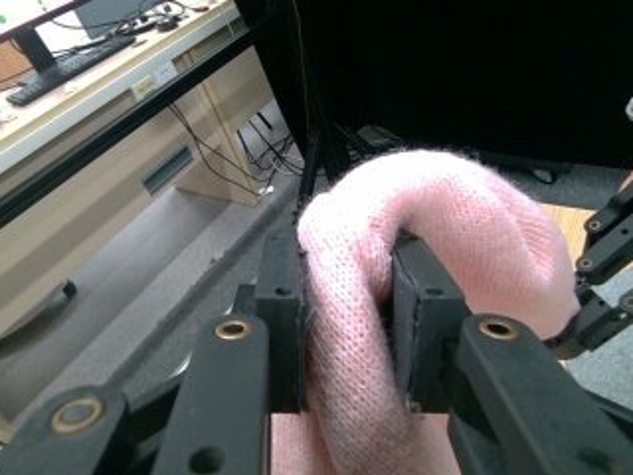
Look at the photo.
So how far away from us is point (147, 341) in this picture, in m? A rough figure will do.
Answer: About 1.4 meters.
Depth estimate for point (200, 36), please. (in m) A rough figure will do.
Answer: 1.4 meters or so.
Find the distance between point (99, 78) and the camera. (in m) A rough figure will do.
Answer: It's roughly 1.2 meters from the lens.
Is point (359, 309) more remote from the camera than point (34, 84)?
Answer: Nope.
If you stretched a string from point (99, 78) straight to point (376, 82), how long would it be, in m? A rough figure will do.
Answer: They're about 0.9 meters apart.
